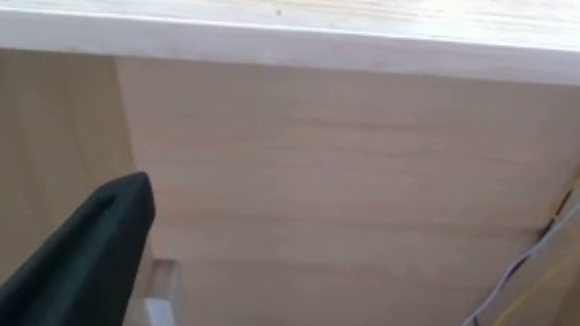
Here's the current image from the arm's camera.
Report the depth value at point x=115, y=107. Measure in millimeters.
851 mm
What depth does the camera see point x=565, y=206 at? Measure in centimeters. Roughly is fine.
97 cm
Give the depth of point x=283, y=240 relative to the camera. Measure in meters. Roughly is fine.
1.06 m
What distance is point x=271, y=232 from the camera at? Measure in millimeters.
1042 mm
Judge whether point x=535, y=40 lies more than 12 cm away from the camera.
yes
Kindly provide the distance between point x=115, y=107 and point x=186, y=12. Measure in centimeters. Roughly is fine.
59 cm
